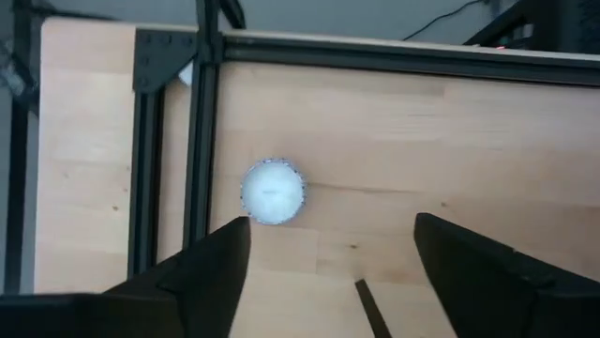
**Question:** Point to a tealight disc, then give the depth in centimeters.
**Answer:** (x=273, y=192), 25.8 cm

